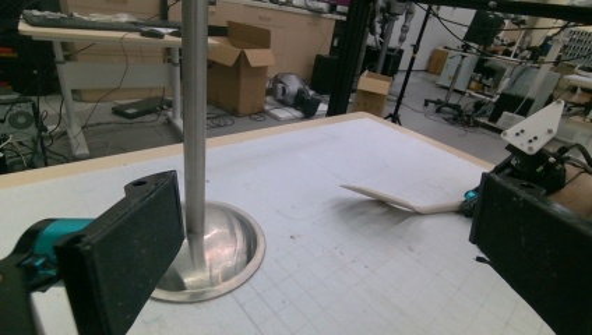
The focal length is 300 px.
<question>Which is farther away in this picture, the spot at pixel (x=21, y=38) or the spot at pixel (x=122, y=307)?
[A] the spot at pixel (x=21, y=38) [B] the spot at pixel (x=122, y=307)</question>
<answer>[A] the spot at pixel (x=21, y=38)</answer>
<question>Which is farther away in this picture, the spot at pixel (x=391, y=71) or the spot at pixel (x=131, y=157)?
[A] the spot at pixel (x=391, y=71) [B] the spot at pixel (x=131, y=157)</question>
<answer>[A] the spot at pixel (x=391, y=71)</answer>
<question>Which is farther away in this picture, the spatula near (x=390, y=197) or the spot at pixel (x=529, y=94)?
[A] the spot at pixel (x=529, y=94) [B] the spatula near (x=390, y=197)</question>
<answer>[A] the spot at pixel (x=529, y=94)</answer>
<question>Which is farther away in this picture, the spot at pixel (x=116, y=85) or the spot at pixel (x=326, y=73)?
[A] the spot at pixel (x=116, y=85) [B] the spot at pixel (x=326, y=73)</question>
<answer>[B] the spot at pixel (x=326, y=73)</answer>
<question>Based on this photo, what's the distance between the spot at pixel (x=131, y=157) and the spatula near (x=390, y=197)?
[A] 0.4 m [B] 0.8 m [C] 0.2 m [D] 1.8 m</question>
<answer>[A] 0.4 m</answer>
